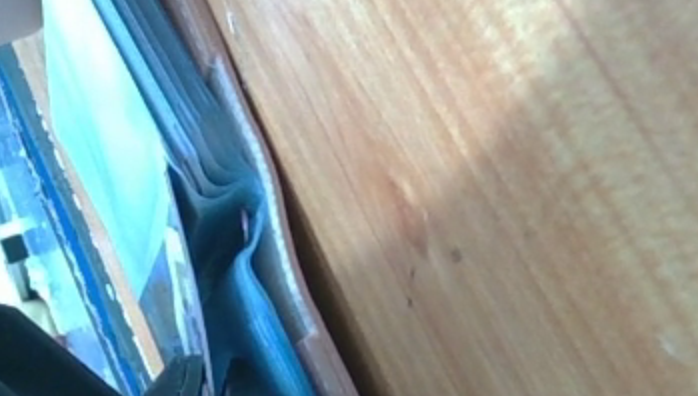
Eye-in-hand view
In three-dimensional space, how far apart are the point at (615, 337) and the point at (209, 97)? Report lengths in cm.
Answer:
7.6
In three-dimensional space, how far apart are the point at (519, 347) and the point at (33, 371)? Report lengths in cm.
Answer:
13.7
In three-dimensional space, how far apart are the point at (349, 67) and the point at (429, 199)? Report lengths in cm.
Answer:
1.8
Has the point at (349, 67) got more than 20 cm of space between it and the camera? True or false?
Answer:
False
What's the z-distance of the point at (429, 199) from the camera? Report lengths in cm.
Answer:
9.0
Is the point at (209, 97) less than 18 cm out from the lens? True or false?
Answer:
True
